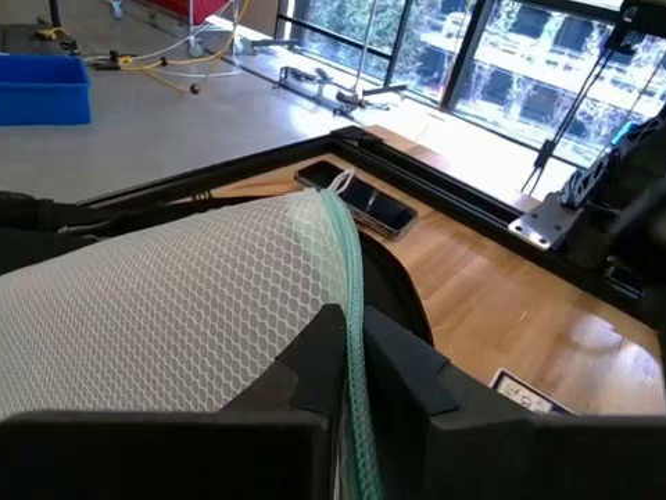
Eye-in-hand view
The 3D distance between the spot at (114, 265) and the spot at (461, 88) comes to 341.3 cm.
The camera sees the spot at (461, 88) at a depth of 322.7 cm.
A string stretched from the spot at (385, 424) to the spot at (207, 99) would measure 296.4 cm.
